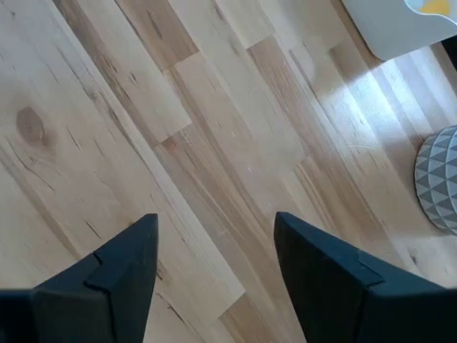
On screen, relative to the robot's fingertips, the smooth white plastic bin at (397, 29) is higher.
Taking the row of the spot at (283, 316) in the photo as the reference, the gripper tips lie above it.
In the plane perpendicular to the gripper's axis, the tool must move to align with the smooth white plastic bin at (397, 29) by 20.2 centimeters to the right and 8.3 centimeters up.
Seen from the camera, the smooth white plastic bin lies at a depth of 31.7 centimeters.
